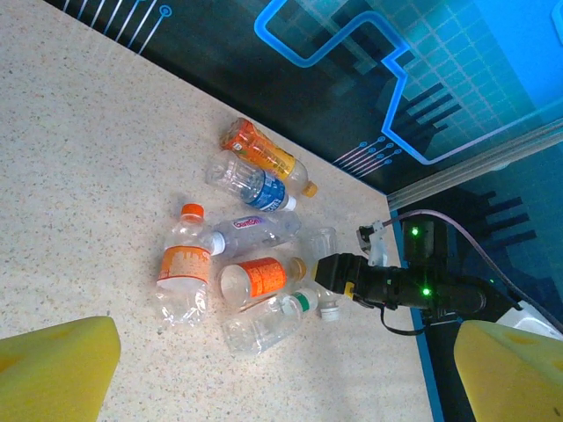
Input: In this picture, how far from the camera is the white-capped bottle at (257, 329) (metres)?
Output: 0.44
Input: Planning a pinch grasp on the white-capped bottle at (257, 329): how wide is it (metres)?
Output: 0.06
